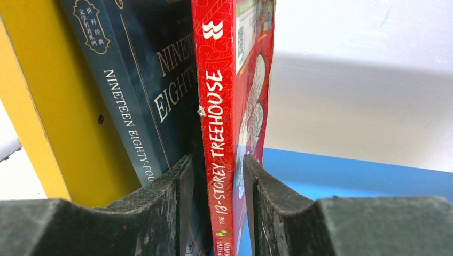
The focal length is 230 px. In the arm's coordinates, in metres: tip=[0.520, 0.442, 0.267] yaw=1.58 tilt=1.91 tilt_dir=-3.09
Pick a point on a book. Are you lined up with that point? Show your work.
Book: at (233, 22)
Going straight down, the gripper lands at: (211, 224)
Error right in the picture ≈ 0.001 m
Error up in the picture ≈ -0.026 m (measured parallel to the ground, though from here the point appears above the landing spot)
Picture right, in the arm's axes = (cos(yaw), sin(yaw)) = (cos(1.58), sin(1.58)) = (-0.009, 1.000)
Picture up, in the arm's axes = (-sin(yaw), cos(yaw)) = (-1.000, -0.009)
Move = error right · picture right + error up · picture up = 0.001 · (-0.009, 1.000) + (-0.026) · (-1.000, -0.009) = (0.026, 0.001) m
New position = tip + move = (0.520, 0.442) + (0.026, 0.001) = (0.546, 0.443) m
Length of the move = √(0.026² + 0.001²) = 0.026 m
Lined up (within 0.02 m)? 0.026 ≥ 0.02, so no
